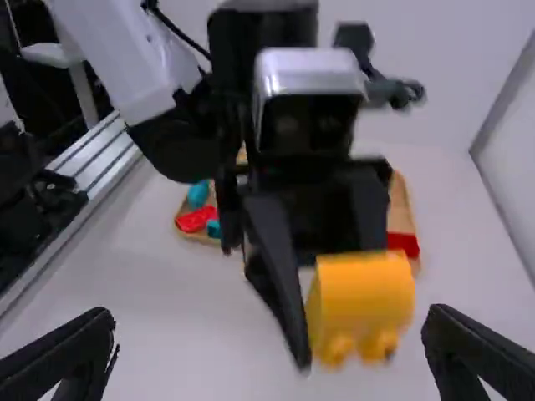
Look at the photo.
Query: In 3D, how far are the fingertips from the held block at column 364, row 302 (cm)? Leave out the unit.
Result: 3.3
